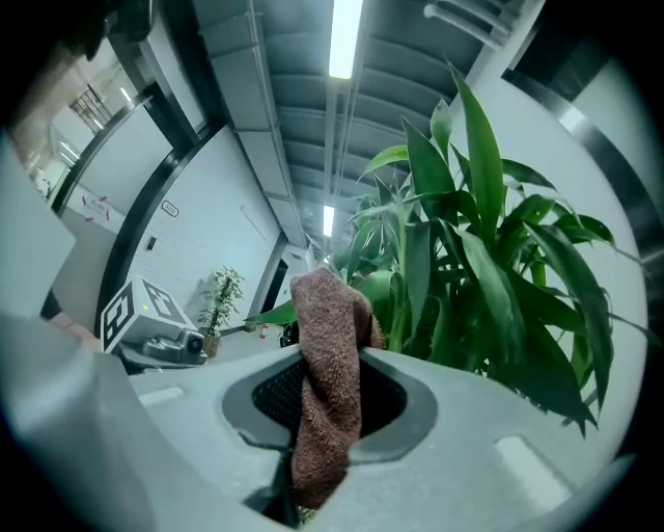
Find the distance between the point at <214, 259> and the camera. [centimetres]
About 235.3 centimetres.
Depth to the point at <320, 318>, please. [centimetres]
About 8.1 centimetres.
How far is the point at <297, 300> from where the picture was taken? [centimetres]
About 9.2 centimetres.
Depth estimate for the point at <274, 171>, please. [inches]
About 81.1 inches.
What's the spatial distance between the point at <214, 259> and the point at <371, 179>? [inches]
About 114.5 inches.
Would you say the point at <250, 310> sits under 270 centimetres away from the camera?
No.
